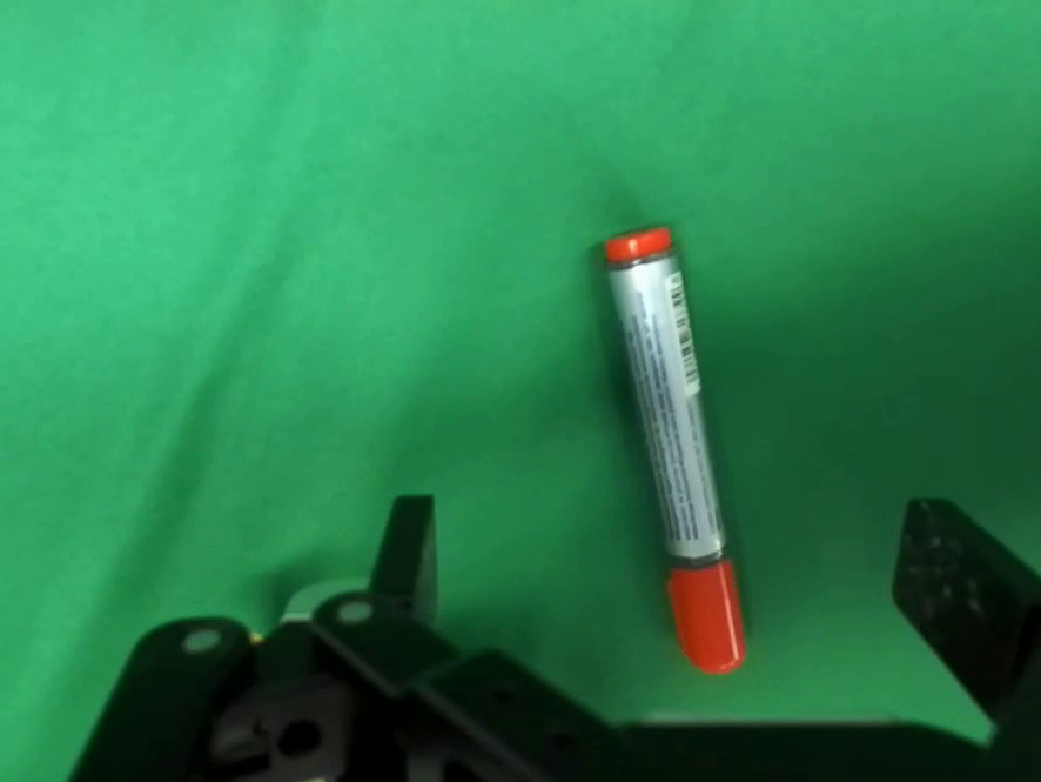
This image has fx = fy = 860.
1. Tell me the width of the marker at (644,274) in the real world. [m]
0.015 meters.
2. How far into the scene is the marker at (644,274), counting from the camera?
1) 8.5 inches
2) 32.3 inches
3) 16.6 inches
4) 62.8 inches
1
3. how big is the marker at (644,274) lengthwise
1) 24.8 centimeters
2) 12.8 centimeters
2
